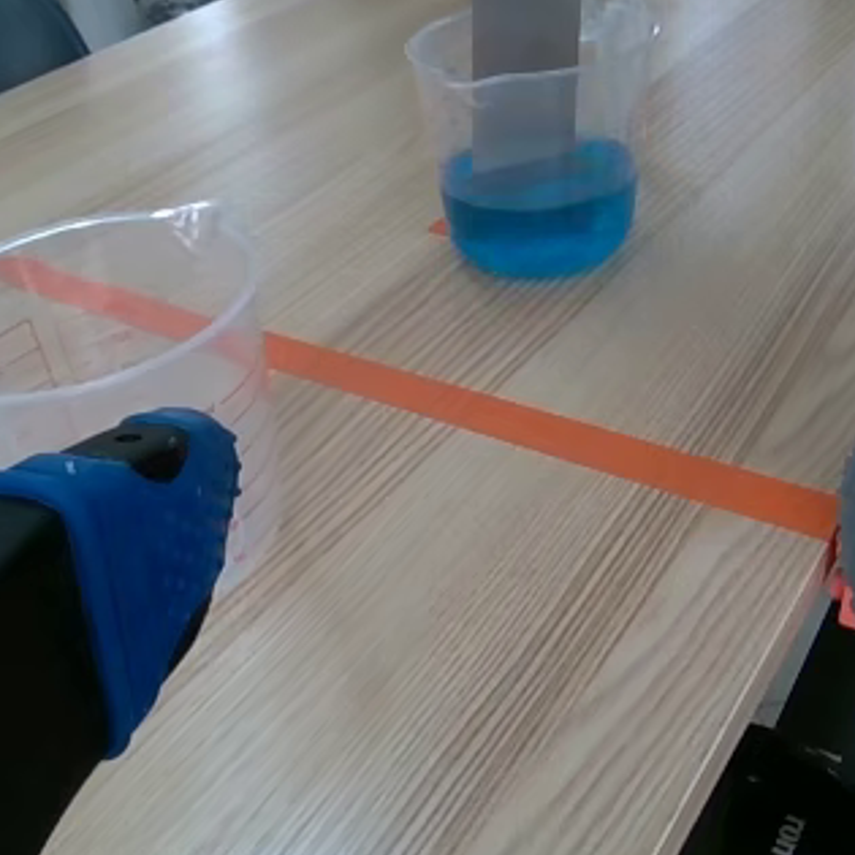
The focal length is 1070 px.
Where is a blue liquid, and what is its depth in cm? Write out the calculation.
Position in the image: (541, 218)
Endpoints: (448, 221), (634, 202)
Size in the image = sqrt((634 - 448)**2 + (221 - 202)**2) = 187 px
True size ~ 7.4 cm
Depth = focal length * true size / size in the image = 1070 * 7.4 / 187 = 42.3 cm
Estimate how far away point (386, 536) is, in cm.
31.5
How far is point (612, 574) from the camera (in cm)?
29.3
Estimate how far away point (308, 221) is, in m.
0.496
